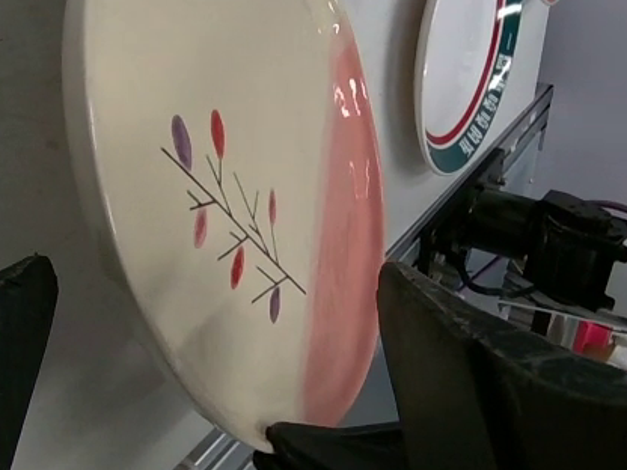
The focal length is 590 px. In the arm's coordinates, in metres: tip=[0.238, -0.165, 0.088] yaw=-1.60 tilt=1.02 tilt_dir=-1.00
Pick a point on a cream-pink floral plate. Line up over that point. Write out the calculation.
Cream-pink floral plate: pixel (223, 136)
Going straight down, the gripper lands at: (30, 203)
Offset right in the picture ≈ 0.039 m
Offset up in the picture ≈ 0.022 m
Picture right, in the arm's axes = (cos(yaw), sin(yaw)) = (cos(-1.60), sin(-1.60)) = (-0.029, -1.000)
Picture up, in the arm's axes = (-sin(yaw), cos(yaw)) = (1.000, -0.029)
Move = offset right × picture right + offset up × picture up = 0.039 × (-0.029, -1.000) + 0.022 × (1.000, -0.029) = (0.021, -0.040) m
Target = tip + move = (0.238, -0.165) + (0.021, -0.040) = (0.259, -0.205) m
Distance to move = √(0.021² + (-0.040)²) = 0.045 m
Lined up before the move (within 0.02 m)? 0.045 ≥ 0.02, so no
